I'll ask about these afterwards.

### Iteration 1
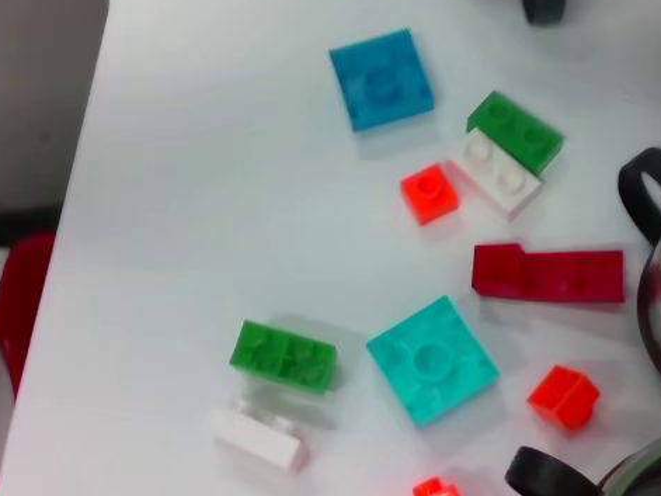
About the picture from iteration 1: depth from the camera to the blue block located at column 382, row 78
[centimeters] 31.1 cm
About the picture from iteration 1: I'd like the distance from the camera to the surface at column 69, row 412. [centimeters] 28.5 cm

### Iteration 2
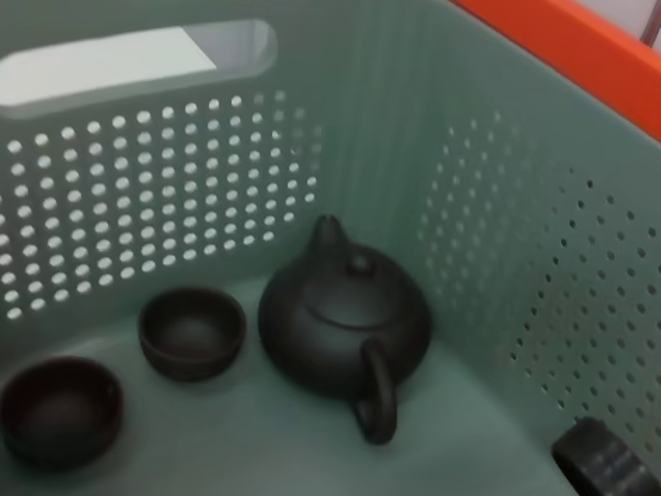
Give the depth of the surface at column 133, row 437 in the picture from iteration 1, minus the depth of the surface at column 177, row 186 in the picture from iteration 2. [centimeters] -10.1 cm
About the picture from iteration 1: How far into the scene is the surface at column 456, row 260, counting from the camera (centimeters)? 28.8 cm

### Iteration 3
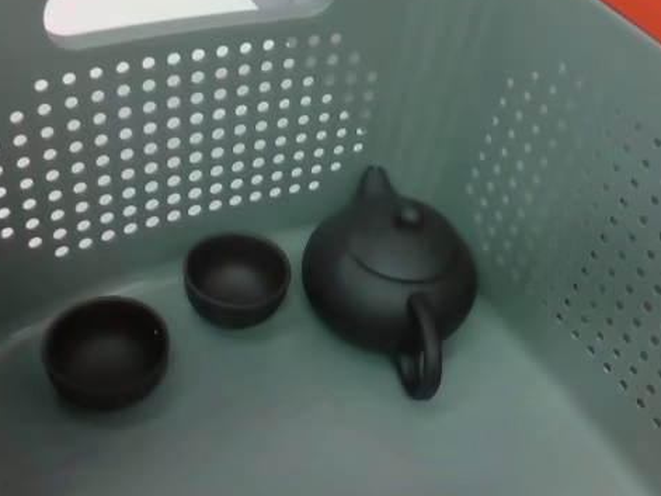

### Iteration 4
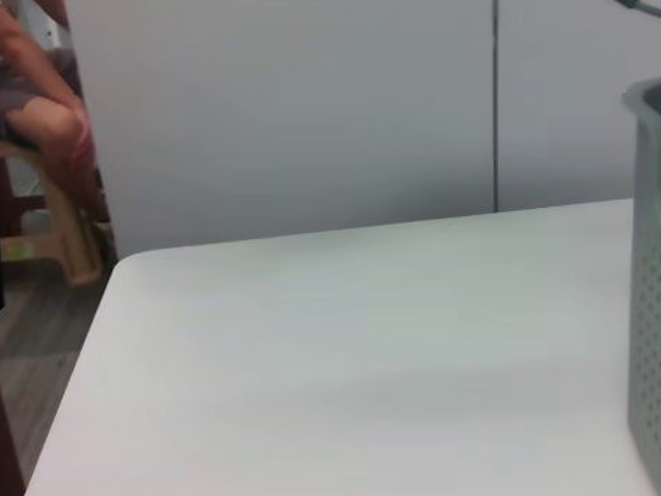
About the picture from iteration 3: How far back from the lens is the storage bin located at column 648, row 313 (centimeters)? 34.6 cm
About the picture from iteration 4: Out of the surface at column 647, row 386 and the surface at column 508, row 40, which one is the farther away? the surface at column 508, row 40
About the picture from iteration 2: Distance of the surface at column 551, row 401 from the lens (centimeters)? 38.6 cm
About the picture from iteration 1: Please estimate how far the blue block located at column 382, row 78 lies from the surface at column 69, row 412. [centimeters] 15.8 cm
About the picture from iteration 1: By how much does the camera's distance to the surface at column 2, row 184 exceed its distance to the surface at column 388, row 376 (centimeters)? 77.4 cm
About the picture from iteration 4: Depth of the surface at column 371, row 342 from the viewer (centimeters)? 59.7 cm
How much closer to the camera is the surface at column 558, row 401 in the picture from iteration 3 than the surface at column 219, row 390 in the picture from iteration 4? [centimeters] 16.1 cm
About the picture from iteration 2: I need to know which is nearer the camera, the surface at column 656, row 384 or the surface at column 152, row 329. the surface at column 656, row 384
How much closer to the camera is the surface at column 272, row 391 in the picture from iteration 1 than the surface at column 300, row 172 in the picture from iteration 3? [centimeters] 13.7 cm
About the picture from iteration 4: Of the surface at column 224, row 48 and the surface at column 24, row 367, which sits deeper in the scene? the surface at column 24, row 367
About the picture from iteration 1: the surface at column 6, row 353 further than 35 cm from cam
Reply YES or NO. YES
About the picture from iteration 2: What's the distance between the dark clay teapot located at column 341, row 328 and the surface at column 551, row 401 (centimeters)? 10.1 cm
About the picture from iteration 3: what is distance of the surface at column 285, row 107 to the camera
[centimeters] 38.0 cm
